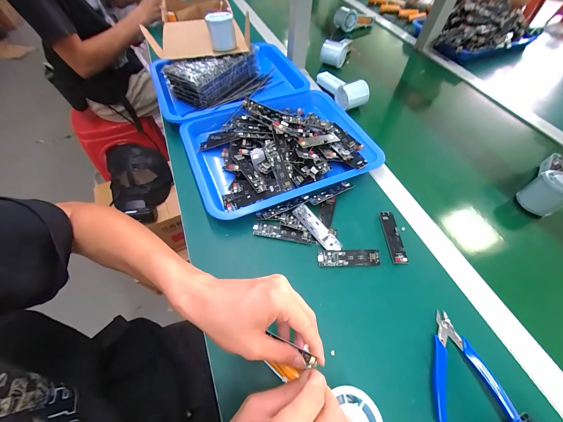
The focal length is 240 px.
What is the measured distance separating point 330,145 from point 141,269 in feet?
1.216

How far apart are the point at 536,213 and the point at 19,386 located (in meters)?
0.722

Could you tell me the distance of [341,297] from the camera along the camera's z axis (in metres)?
0.328

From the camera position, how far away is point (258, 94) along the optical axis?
22.37 inches

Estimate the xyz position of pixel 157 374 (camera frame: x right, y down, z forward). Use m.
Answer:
(-0.193, 0.254, 0.370)

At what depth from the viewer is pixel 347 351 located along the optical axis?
0.298 metres

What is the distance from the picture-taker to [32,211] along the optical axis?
0.822 feet

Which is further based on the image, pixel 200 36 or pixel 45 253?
pixel 200 36

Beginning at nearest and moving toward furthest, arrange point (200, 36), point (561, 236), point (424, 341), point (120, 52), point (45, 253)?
point (45, 253), point (424, 341), point (561, 236), point (200, 36), point (120, 52)

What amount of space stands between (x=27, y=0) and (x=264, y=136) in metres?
0.789

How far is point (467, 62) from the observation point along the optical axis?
0.721 m

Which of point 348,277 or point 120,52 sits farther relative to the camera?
point 120,52

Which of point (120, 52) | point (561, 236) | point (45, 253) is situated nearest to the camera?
point (45, 253)

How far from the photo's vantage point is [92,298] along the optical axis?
0.806 metres

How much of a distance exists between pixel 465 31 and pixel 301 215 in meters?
0.781

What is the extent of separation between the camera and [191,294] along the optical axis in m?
0.218

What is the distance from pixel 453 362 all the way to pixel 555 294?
256 mm

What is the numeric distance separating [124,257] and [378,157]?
411 millimetres

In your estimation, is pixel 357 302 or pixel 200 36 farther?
pixel 200 36

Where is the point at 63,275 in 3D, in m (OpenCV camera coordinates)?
(-0.239, 0.071, 0.261)

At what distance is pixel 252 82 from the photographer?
584mm

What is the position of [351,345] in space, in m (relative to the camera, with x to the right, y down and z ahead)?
(0.089, 0.170, 0.302)

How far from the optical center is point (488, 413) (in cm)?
25.6
